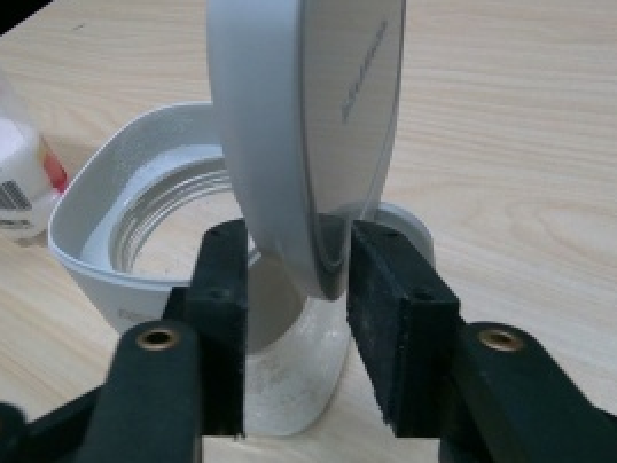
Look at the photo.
Seen from the camera, the spot at (198,14) lies at a depth of four hundred seventy-two millimetres.
From where the picture was taken, the spot at (221,8) is about seventy millimetres away.
The z-distance from the camera to the spot at (606,182) is two hundred fifty-four millimetres.
The spot at (276,170) and the spot at (294,49) sit about nineteen millimetres from each other.
The front-to-back separation from the spot at (276,170) back to the spot at (86,367) is one hundred forty-seven millimetres.
The actual distance between the spot at (86,367) and the spot at (221,8) is close to two hundred eight millimetres.
Taking depth into account, the spot at (606,182) and the spot at (448,3) are two hundred fourteen millimetres apart.
